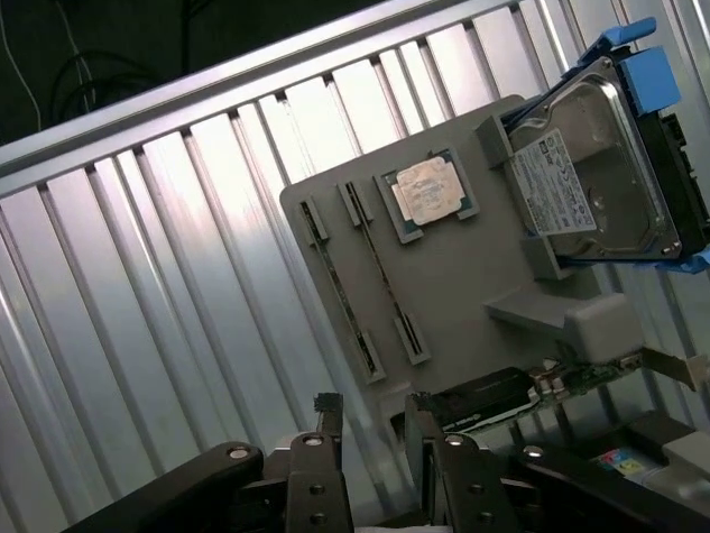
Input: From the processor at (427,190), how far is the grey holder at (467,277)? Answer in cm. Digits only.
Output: 7.5
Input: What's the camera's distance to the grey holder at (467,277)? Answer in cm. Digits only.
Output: 34.4
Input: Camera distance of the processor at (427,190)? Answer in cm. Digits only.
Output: 32.9
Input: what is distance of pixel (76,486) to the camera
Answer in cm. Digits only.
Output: 34.6
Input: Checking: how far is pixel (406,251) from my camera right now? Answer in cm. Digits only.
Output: 34.2
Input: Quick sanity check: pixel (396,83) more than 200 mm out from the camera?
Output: Yep
